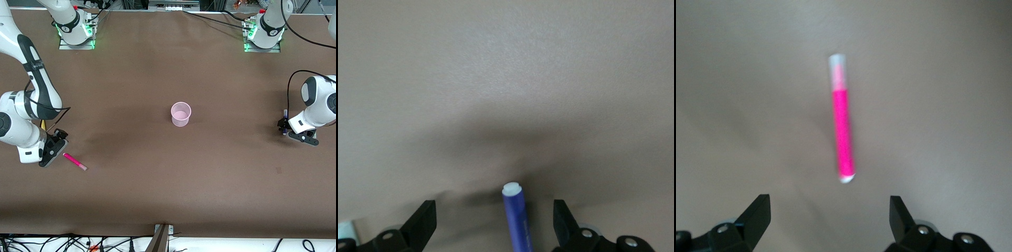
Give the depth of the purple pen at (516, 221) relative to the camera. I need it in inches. 5.9
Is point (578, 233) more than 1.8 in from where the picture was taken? yes
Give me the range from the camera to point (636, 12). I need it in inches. 5.5
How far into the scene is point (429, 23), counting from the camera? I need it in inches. 5.7
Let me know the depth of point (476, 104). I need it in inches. 6.0
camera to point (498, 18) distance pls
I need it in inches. 5.6
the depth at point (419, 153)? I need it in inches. 6.2
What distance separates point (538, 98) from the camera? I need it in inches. 5.9
